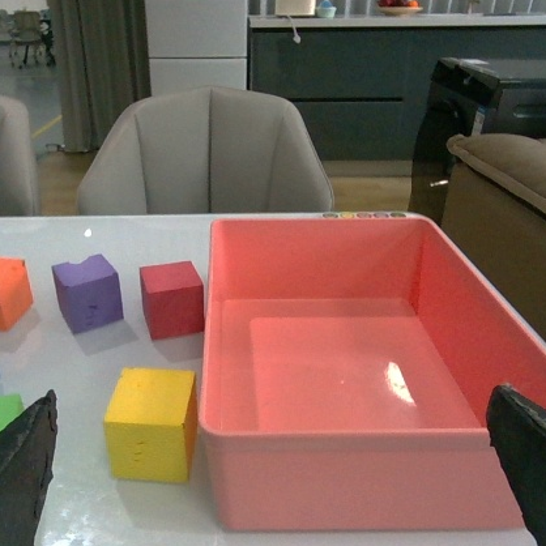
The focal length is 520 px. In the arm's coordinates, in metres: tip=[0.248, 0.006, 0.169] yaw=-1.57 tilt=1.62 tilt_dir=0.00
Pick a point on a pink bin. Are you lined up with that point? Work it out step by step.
Pink bin: pixel (338, 490)
Going straight down, the gripper lands: below the image
Error right in the image ≈ 0.071 m
Error up in the image ≈ 0.158 m
Image right, in the arm's axes = (cos(yaw), sin(yaw)) = (cos(-1.57), sin(-1.57)) = (0.001, -1.000)
Image up, in the arm's axes = (-sin(yaw), cos(yaw)) = (1.000, 0.001)
Move = error right · image right + error up · image up = 0.071 · (0.001, -1.000) + 0.158 · (1.000, 0.001) = (0.158, -0.071) m
Goal = tip + move = (0.248, 0.006) + (0.158, -0.071) = (0.406, -0.065) m
Length of the move = √(0.158² + (-0.071)²) = 0.173 m
Lined up (within 0.02 m)? 0.173 ≥ 0.02, so no
